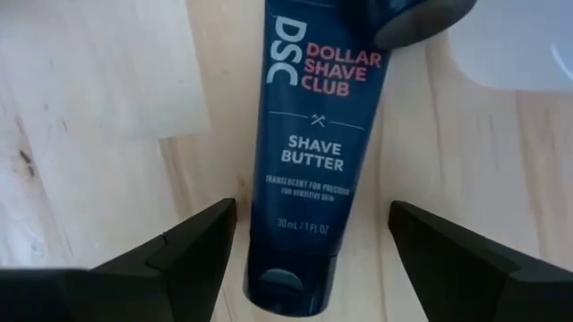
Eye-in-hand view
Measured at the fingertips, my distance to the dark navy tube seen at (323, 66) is 5 cm.
